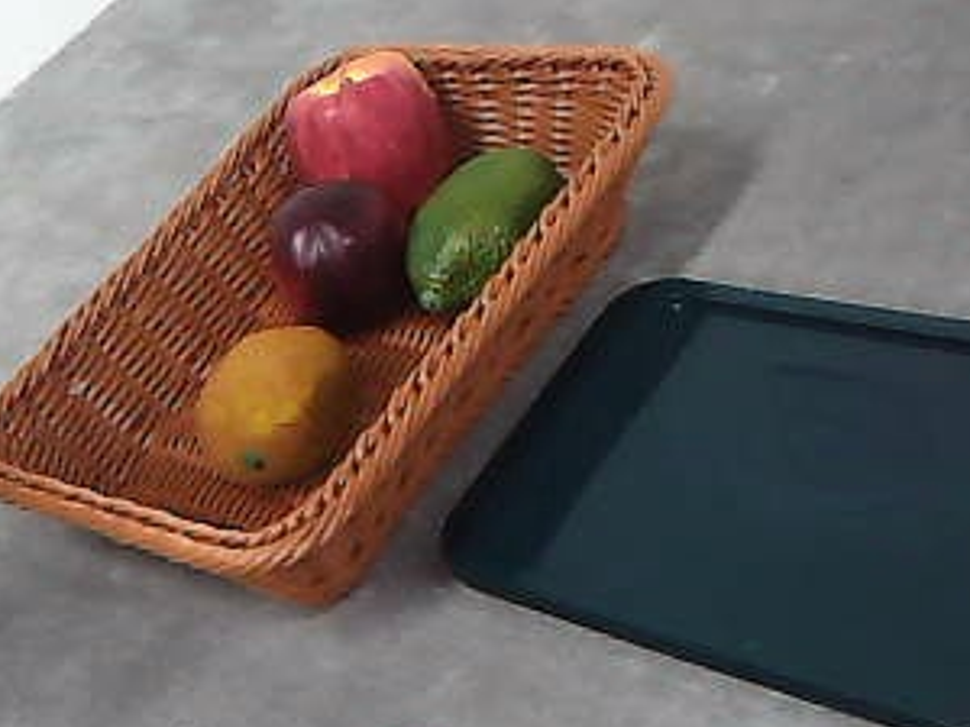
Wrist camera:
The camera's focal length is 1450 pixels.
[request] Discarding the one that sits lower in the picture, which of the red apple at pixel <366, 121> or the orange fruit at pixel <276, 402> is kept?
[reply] The red apple
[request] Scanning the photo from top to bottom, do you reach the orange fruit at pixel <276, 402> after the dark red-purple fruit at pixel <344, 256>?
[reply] Yes
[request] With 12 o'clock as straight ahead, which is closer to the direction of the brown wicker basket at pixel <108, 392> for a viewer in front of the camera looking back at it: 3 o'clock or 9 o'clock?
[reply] 3 o'clock
